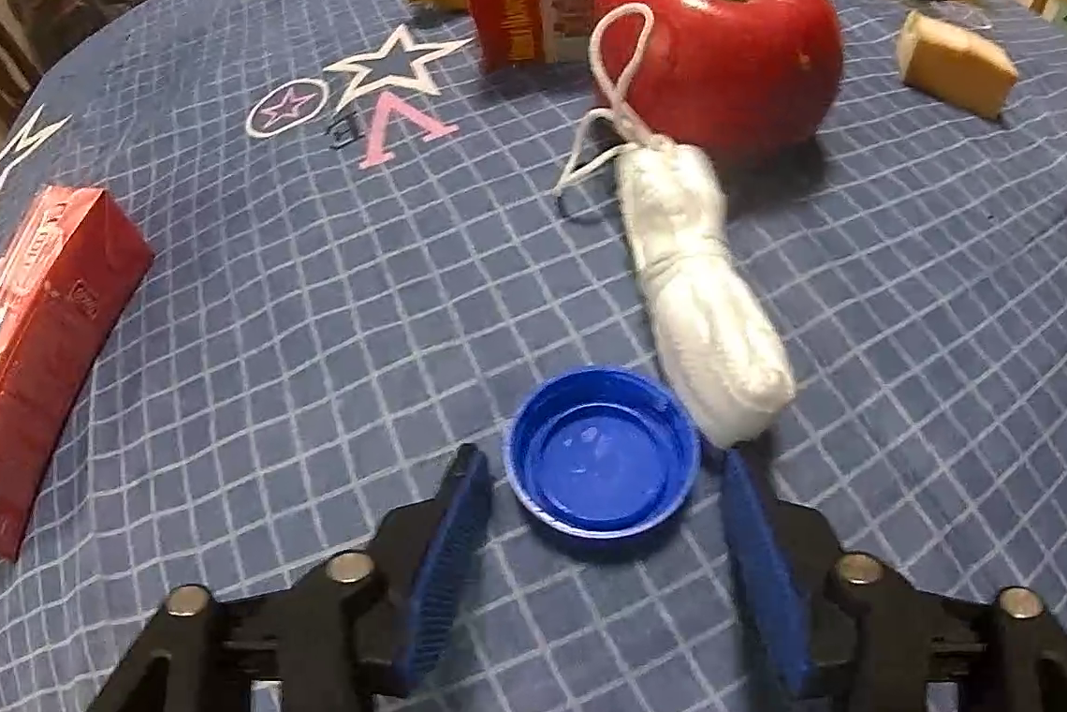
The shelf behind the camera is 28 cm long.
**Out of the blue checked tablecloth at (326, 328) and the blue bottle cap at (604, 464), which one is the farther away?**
It's the blue checked tablecloth.

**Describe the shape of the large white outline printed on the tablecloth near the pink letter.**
It is a five-pointed star.

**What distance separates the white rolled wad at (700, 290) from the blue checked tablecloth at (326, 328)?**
About 10.3 cm.

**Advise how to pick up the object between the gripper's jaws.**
Grip it gently by opposite sides of the rim.

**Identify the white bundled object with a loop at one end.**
It is a bundle of white cord.

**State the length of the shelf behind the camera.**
The shelf behind the camera is 28 cm long.

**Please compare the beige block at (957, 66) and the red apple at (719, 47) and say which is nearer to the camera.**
Should be the red apple.

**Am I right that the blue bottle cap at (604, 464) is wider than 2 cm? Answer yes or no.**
Yes

